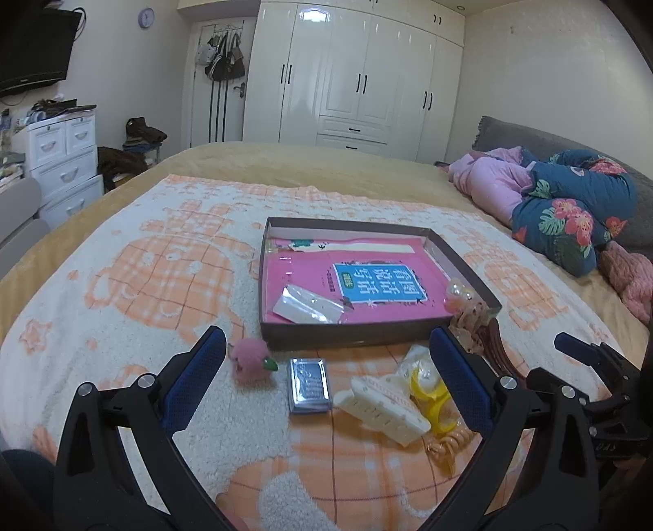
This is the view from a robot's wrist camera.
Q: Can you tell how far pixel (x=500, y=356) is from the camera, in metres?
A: About 0.228 metres.
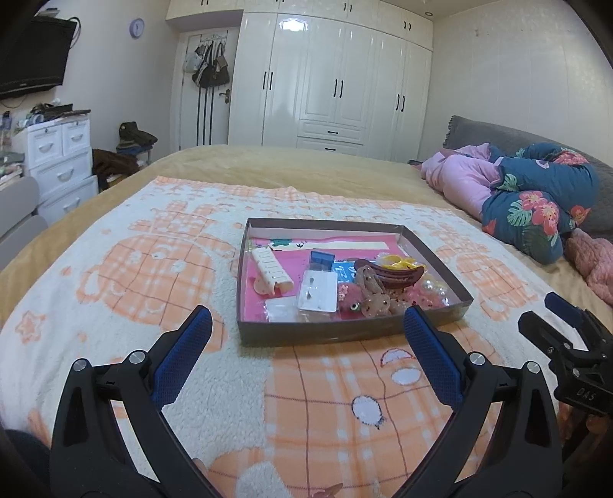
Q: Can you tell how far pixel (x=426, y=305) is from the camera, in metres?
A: About 0.291 metres.
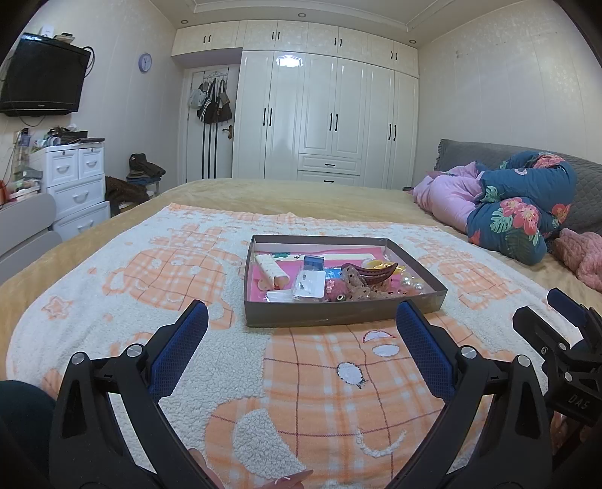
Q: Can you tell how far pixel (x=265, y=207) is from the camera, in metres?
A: About 0.830 metres.
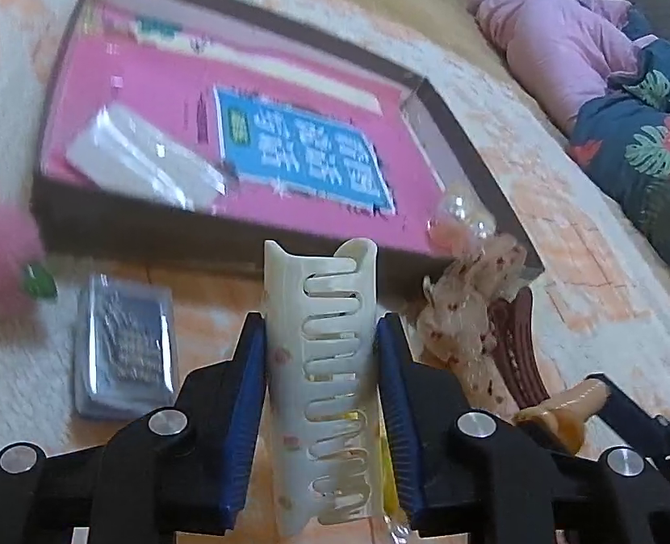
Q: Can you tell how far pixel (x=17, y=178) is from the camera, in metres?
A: About 0.179 metres.
